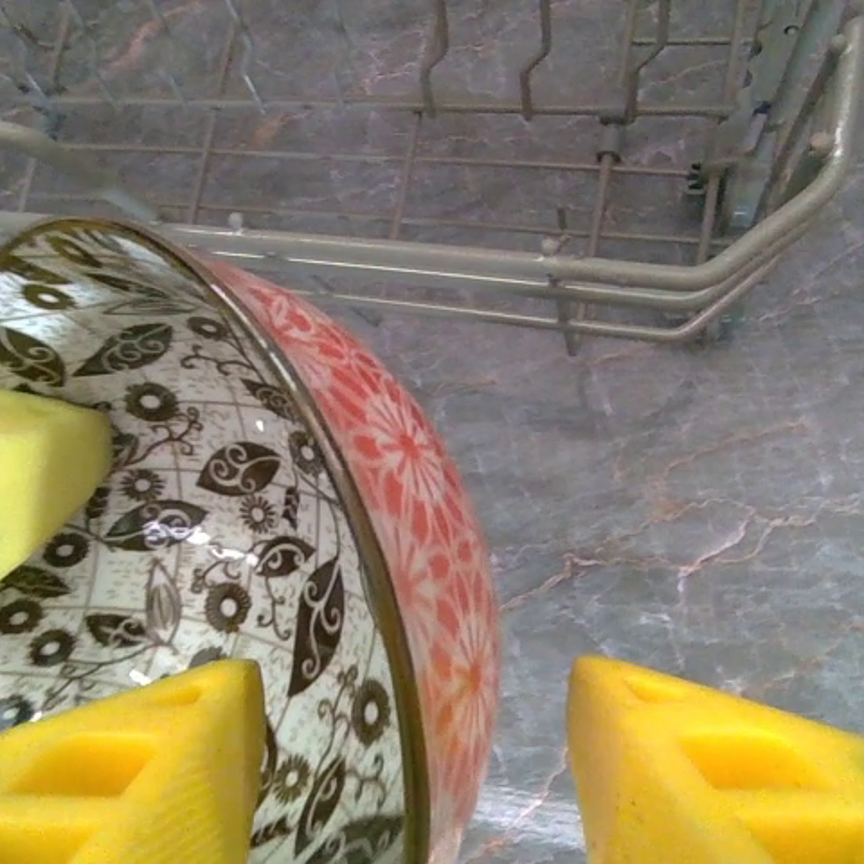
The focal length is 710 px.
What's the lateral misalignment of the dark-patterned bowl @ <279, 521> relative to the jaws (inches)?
left 1.1 in
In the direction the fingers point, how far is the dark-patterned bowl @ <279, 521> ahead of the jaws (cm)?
5.2 cm
